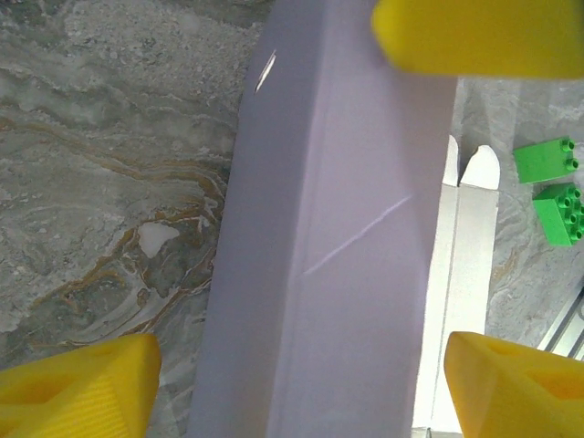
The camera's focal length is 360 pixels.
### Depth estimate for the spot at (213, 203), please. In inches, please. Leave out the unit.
8.4

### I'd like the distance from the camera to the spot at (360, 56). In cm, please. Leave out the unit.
8.4

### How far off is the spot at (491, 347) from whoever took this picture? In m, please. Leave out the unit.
0.079

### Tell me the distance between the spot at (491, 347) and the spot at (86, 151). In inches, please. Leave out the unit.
7.9

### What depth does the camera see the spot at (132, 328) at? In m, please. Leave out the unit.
0.196

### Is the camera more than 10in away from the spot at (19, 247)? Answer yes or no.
no

